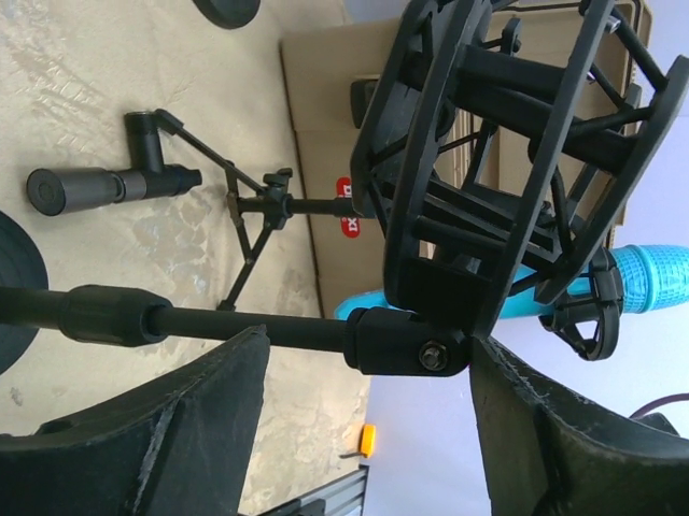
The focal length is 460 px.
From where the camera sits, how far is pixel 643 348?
77.7cm

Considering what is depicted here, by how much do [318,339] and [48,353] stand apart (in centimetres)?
24.5

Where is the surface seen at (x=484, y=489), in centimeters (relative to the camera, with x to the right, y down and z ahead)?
(25.4, 42.0, 80.6)

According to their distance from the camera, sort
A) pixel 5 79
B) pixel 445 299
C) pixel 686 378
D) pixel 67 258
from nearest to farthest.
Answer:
pixel 445 299 < pixel 5 79 < pixel 67 258 < pixel 686 378

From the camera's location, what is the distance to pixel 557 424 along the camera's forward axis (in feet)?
0.236

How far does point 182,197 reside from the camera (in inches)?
16.38

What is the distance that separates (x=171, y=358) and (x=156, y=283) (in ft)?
0.228

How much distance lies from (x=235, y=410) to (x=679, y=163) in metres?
0.973

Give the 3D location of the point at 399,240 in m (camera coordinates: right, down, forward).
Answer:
(0.015, -0.005, 0.119)

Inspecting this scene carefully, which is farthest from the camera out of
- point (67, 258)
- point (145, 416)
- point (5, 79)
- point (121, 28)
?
point (121, 28)

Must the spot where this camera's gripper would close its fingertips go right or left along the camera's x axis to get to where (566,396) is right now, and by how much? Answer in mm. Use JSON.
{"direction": "right", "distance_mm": 36}

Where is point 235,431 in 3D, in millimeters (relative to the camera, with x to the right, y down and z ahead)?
(-27, 43, 117)

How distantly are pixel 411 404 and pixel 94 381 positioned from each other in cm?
65.5

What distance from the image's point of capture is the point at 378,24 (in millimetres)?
467

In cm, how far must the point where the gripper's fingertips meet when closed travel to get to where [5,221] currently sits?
23.8

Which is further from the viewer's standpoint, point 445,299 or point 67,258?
point 67,258

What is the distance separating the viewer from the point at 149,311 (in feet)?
0.624

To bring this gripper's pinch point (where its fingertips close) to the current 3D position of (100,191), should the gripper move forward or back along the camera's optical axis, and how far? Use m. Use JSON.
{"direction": "forward", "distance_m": 0.160}

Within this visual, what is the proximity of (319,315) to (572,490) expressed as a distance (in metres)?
0.619

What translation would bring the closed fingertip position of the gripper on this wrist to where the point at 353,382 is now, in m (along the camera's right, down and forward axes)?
(0.010, 0.195, 0.673)

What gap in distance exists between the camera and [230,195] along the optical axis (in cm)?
44.8

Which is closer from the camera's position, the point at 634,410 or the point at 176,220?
the point at 176,220

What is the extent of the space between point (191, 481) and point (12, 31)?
0.305m

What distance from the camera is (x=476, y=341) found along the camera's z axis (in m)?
0.130

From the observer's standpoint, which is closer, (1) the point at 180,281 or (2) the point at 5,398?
(2) the point at 5,398

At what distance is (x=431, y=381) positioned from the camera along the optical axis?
0.887 meters

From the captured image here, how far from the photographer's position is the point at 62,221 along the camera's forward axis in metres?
0.320
